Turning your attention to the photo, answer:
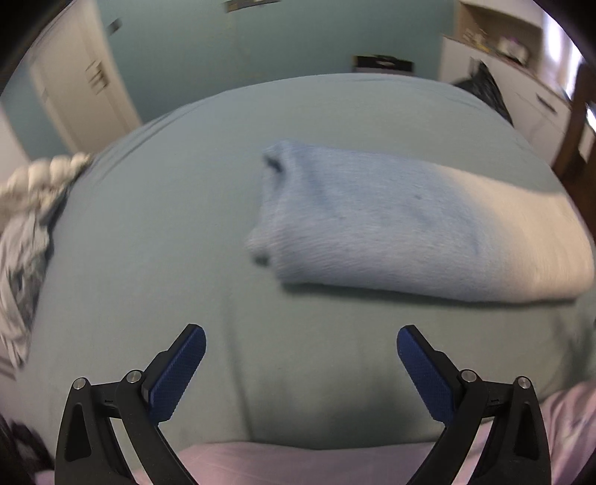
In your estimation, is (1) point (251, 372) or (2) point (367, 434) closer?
(2) point (367, 434)

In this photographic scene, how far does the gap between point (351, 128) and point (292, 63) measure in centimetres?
132.2

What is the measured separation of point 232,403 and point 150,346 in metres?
0.125

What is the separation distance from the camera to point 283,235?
21.5cm

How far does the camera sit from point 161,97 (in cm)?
116.5

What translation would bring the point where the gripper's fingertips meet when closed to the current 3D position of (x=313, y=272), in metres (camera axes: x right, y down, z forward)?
(0.012, -0.020, 0.084)

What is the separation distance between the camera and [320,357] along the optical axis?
0.200 meters

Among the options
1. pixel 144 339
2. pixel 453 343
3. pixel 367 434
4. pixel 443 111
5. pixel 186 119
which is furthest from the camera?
pixel 186 119

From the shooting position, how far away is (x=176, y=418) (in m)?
0.176

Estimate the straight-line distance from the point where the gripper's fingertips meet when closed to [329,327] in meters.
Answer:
0.095

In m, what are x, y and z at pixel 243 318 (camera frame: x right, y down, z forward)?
(-0.060, 0.065, 0.231)

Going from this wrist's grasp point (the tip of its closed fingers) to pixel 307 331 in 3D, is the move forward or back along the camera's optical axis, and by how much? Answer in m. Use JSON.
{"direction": "forward", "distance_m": 0.086}

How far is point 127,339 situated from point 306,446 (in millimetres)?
251

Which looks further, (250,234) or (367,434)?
(250,234)

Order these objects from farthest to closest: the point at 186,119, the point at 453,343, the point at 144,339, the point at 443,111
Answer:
the point at 186,119 → the point at 443,111 → the point at 144,339 → the point at 453,343

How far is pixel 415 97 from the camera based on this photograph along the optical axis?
494 millimetres

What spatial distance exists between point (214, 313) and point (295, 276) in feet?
0.332

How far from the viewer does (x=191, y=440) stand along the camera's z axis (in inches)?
6.44

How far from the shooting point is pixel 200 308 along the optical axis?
24.2 cm

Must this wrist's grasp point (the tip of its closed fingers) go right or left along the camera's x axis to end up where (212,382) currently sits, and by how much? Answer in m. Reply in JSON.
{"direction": "left", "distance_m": 0.090}

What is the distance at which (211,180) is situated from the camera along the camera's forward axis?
0.355m

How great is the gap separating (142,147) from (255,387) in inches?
26.50

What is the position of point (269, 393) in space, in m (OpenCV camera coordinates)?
(-0.030, 0.129, 0.189)

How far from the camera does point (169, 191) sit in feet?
1.176

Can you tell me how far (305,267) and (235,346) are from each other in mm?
108

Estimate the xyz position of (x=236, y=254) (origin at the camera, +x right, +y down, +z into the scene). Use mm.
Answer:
(-78, -2, 274)
